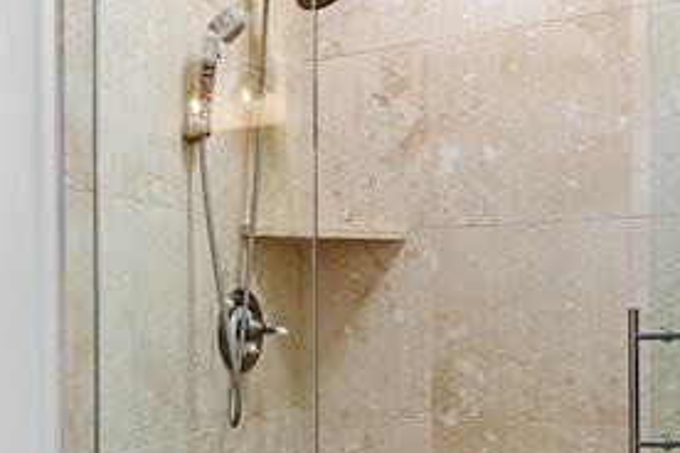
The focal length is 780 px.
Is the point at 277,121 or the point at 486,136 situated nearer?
the point at 277,121

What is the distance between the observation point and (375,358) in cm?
196

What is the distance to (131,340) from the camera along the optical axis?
1.25 m

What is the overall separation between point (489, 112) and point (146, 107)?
2.96ft

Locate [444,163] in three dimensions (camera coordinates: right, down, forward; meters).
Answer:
(0.25, -0.15, 1.92)

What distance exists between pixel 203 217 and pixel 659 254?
79cm

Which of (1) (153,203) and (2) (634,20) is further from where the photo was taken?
(2) (634,20)

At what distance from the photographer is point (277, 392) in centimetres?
136

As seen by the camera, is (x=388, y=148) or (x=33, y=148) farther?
(x=388, y=148)

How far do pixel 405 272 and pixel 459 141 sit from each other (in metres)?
0.34

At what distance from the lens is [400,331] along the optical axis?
1935 millimetres

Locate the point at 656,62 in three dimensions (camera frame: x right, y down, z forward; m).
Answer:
(0.59, -0.30, 1.50)

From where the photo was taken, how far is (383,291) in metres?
1.96

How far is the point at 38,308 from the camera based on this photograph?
118cm

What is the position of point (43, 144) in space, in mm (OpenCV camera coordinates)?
(-461, -126, 1193)

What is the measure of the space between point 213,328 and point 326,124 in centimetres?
90

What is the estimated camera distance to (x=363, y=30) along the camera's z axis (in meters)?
2.03

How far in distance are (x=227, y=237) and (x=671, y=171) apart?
782mm

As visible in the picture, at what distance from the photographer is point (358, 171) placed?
2.02 m

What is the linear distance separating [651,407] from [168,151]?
0.97m

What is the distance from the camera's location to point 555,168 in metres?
1.81
